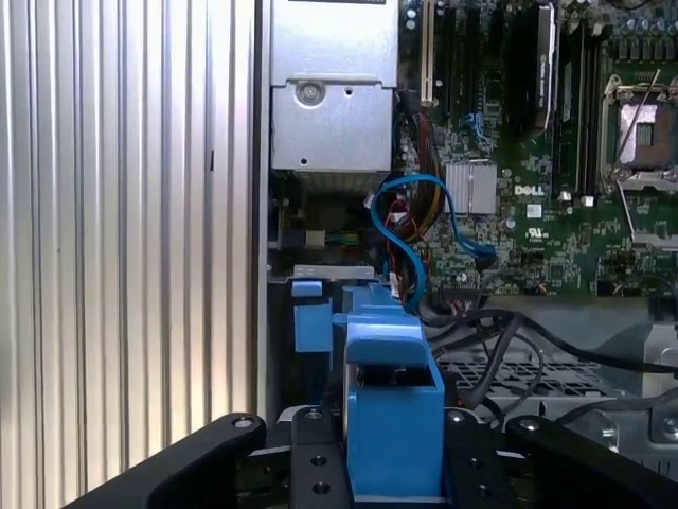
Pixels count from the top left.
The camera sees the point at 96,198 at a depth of 37.8 centimetres.
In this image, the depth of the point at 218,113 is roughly 38.0 centimetres.
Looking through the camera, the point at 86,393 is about 38.5 centimetres away.
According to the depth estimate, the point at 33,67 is 37.5 centimetres from the camera.
